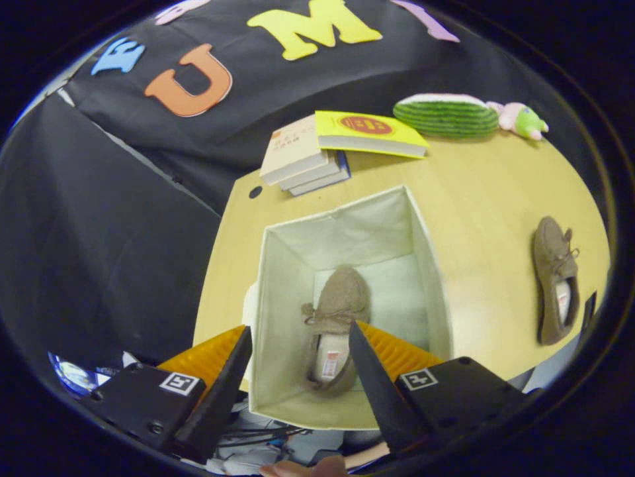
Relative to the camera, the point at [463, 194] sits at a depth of 0.369 m.
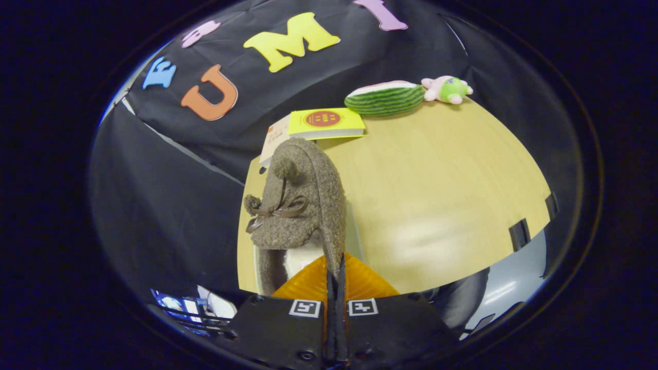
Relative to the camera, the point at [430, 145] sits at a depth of 0.435 m.
